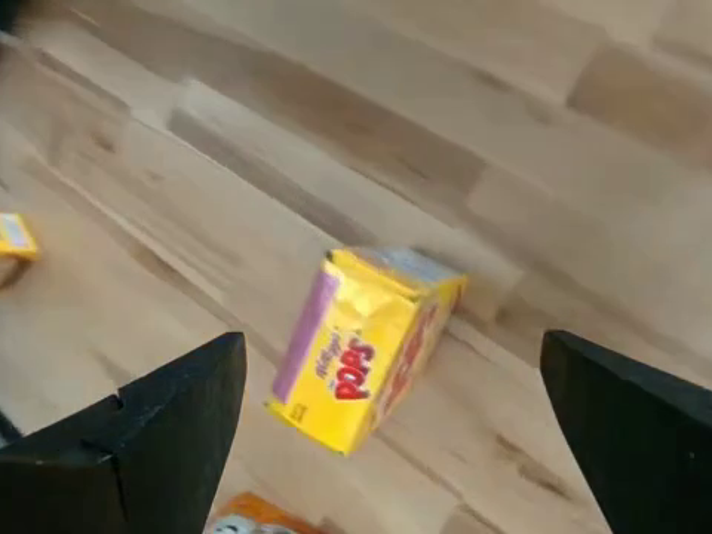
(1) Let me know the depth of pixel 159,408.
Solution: 7.0 cm
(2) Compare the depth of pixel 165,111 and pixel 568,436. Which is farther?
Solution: Pixel 165,111
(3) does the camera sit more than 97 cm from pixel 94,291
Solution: No
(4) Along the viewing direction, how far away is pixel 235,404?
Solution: 10.0 cm
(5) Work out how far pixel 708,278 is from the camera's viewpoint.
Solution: 24.1 cm
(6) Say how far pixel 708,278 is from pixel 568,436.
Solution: 20.0 cm
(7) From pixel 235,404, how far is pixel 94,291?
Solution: 35.9 cm
